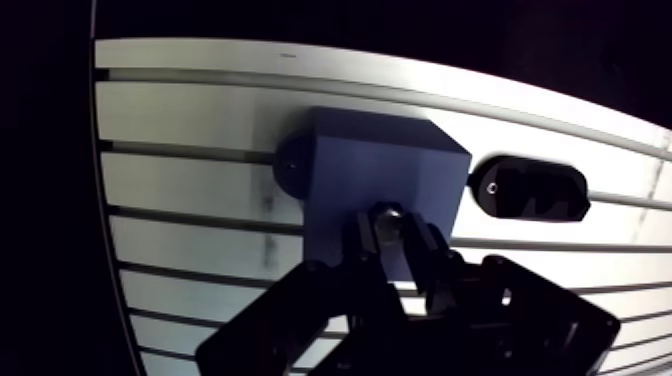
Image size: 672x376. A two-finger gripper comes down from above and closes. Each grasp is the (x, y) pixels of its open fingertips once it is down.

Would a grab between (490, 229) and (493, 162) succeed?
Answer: No

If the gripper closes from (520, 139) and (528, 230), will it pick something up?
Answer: Yes

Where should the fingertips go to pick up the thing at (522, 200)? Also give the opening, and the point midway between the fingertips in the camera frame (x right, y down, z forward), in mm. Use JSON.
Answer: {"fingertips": [[533, 226], [546, 149]], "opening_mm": 62, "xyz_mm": [160, -2, 247]}

